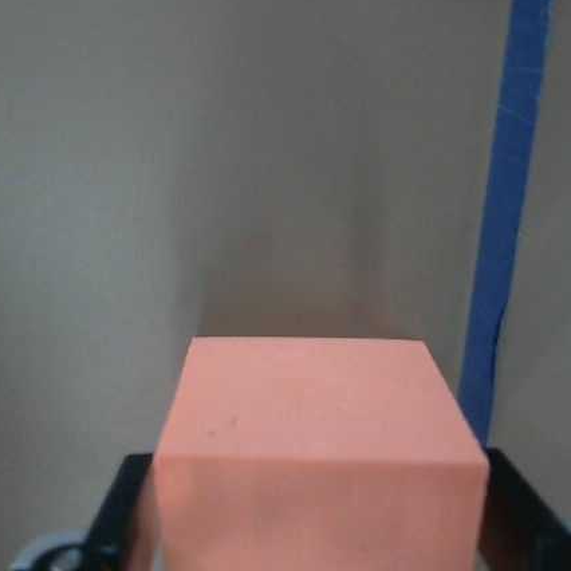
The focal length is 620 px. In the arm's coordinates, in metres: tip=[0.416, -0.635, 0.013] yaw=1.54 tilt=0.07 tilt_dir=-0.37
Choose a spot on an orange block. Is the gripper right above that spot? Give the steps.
Orange block: at (310, 453)
Going straight down, the gripper lands at: (307, 442)
Offset right in the image ≈ -0.001 m
Offset up in the image ≈ 0.030 m
Image right, in the arm's axes = (cos(yaw), sin(yaw)) = (cos(1.54), sin(1.54)) = (0.031, 1.000)
Image up, in the arm's axes = (-sin(yaw), cos(yaw)) = (-1.000, 0.031)
Move = offset right * image right + offset up * image up = -0.001 * (0.031, 1.000) + 0.030 * (-1.000, 0.031) = (-0.030, 0.000) m
Goal = tip + move = (0.416, -0.635) + (-0.030, 0.000) = (0.386, -0.635) m
Length of the move = sqrt((-0.030)^2 + 0.000^2) = 0.030 m
Lined up (within 0.02 m)? 0.030 >= 0.02, so no
